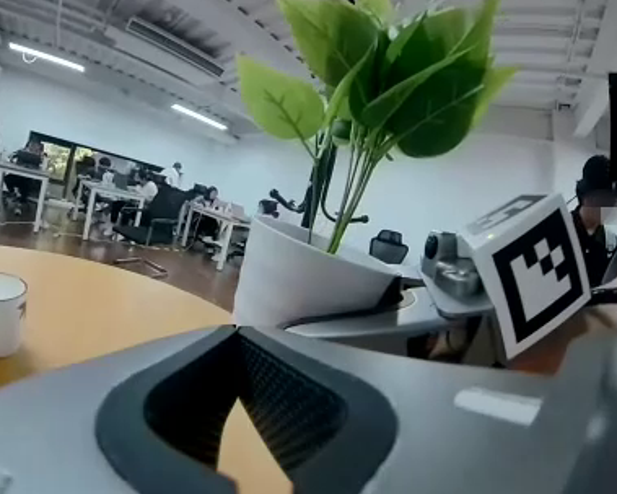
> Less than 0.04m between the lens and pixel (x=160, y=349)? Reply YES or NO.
NO
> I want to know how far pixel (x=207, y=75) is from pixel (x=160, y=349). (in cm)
Looks like 373.3cm.
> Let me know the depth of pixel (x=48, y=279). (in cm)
Maybe 34.2cm.
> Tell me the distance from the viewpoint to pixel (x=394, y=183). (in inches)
Pixel (x=394, y=183) sits about 143.8in away.
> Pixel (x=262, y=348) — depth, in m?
Pixel (x=262, y=348) sits about 0.092m away.
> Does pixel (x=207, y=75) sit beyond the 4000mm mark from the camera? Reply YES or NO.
NO
